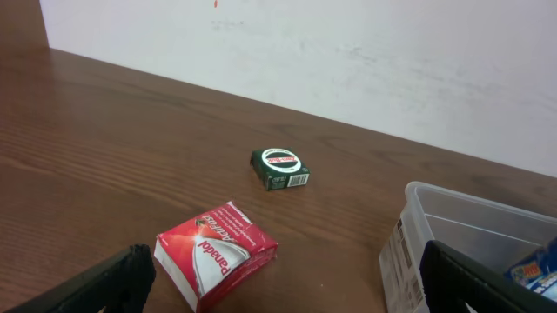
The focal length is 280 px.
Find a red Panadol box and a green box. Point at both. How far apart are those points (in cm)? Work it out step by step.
Red Panadol box: pixel (215, 248), depth ≈ 24.1 cm
Green box: pixel (281, 169), depth ≈ 37.5 cm
Difference in the image plane ≈ 8.4 cm
Depth difference = 37.5 - 24.1 = 13.4 cm
Distance = √(difference in the image plane² + depth difference²) = √(8.4² + 13.4²) = 15.8 cm
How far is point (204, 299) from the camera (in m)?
0.22
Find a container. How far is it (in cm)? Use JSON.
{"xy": [493, 231], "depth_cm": 29.3}
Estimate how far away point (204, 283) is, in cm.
21.7
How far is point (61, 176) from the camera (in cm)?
31.8
